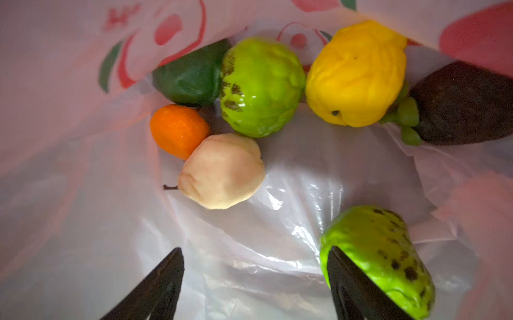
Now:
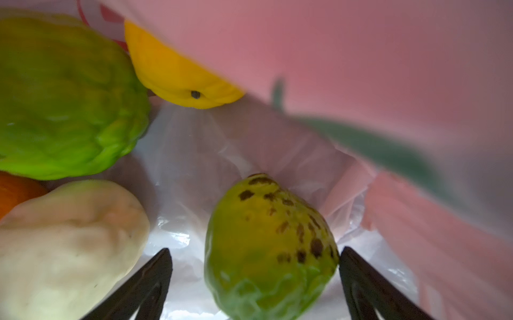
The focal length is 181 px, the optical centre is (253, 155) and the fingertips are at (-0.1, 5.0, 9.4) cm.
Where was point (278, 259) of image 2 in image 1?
[378, 251]
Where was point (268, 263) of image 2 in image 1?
[370, 250]
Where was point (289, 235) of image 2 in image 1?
[395, 248]
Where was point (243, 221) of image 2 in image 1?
[368, 220]
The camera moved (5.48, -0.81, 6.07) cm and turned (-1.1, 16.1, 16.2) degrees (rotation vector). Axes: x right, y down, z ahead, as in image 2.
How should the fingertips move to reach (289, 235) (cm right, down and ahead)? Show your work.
Match in image 1: (395, 248)
Lens distortion: small
Corrected for the turn = (395, 248) rotated by (1.1, -16.1, -16.2) degrees = (341, 200)
Disparity in x = 341 - 289 = 52 px
Pixels from centre = 341 - 253 = 88 px
Depth = (focal length * move right - pixels from centre * move ahead) / disparity = (181 * 5.48 - 88 * 6.07) / 52 = (991.88 - 534.16) / 52 = 457.72 / 52 = 8.8 cm
Right of the camera ≈ 1.8 cm
Down from the camera ≈ 3.7 cm
Offset = (right, down, depth) - fingertips = (1.8, 3.7, 8.8) - (-0.1, 5.0, 9.4) = (1.9, -1.3, -0.6) cm
Would closing now pinch that exact spot? maybe
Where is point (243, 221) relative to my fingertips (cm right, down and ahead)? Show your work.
Match in image 1: (368, 220)
Lens distortion: small
Corrected for the turn = (368, 220) rotated by (1.1, -16.1, -16.2) degrees = (317, 185)
Disparity in x = 317 - 243 = 74 px
Pixels from centre = 317 - 253 = 64 px
Depth = (focal length * move right - pixels from centre * move ahead) / disparity = (181 * 5.48 - 64 * 6.07) / 74 = (991.88 - 388.48) / 74 = 603.4 / 74 = 8.2 cm
Right of the camera ≈ -0.5 cm
Down from the camera ≈ 2.8 cm
Offset = (right, down, depth) - fingertips = (-0.5, 2.8, 8.2) - (-0.1, 5.0, 9.4) = (-0.4, -2.2, -1.2) cm
Would closing now pinch that exact spot? no
